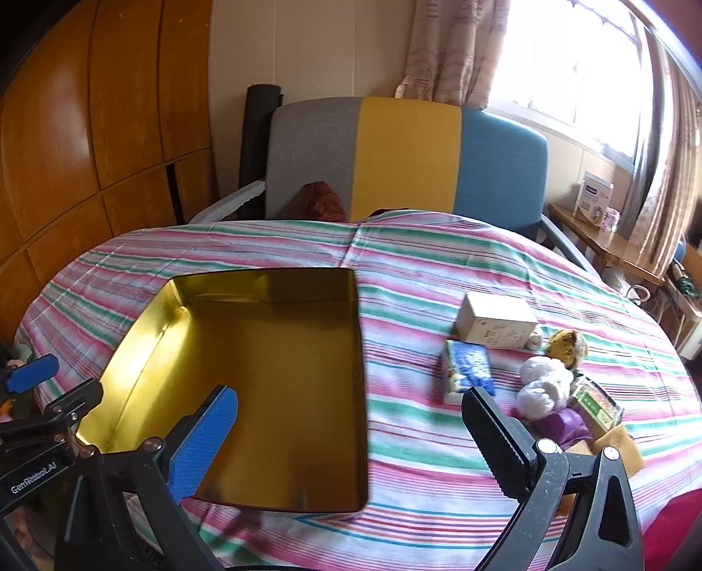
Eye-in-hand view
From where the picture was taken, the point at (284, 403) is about 24.9 cm away.
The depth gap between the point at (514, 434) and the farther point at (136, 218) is 77.1 cm.
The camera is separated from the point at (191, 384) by 25.8 cm.
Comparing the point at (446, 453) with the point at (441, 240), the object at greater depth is the point at (441, 240).
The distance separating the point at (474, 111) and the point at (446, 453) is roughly 107.7 cm.
